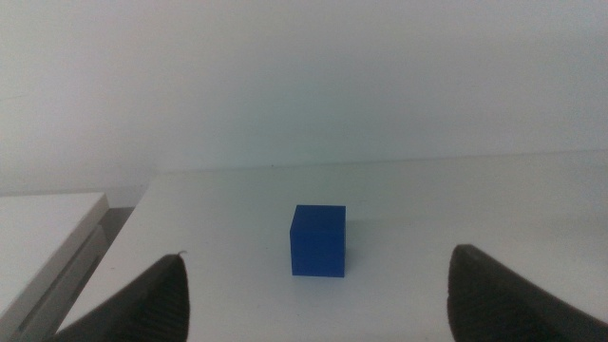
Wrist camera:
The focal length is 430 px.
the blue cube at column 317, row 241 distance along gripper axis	24.6 cm
